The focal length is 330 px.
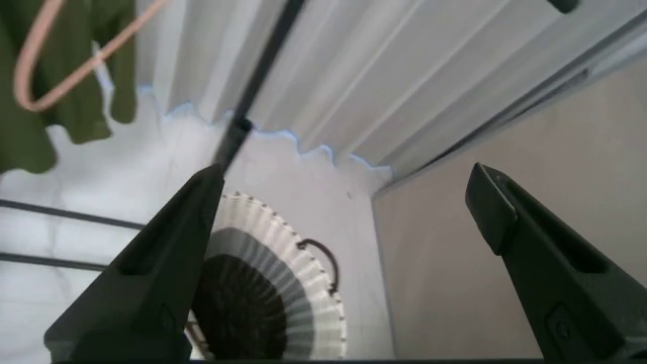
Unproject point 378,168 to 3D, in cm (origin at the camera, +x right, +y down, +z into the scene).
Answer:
(30.8, -6.5, 173.9)

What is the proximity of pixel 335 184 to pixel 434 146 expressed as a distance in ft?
1.627

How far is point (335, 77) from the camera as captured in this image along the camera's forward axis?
3.862ft

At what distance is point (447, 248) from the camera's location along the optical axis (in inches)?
47.31

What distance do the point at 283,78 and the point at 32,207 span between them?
851mm

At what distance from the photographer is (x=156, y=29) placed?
1021mm

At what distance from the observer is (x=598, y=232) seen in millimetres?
838

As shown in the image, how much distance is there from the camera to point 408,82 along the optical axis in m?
1.156

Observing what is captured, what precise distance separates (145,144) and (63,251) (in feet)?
1.387

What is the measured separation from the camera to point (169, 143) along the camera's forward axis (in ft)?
3.913

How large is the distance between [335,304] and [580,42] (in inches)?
44.57

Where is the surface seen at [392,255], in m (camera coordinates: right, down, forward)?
(0.314, 0.326, 1.419)

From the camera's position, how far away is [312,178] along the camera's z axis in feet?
4.865

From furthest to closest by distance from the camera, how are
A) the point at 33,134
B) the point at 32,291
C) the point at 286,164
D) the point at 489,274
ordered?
the point at 286,164 > the point at 489,274 > the point at 32,291 > the point at 33,134

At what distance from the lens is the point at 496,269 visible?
3.384ft

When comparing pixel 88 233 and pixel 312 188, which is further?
pixel 312 188

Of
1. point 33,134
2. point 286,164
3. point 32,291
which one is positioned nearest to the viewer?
point 33,134

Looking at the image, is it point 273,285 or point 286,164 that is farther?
point 286,164

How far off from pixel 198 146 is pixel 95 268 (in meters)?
0.534

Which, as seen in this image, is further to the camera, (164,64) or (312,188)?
(312,188)

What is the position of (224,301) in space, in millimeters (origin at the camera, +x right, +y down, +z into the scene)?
(-296, 375, 1003)

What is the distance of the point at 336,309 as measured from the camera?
29.44 inches

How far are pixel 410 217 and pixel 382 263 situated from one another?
0.246 metres
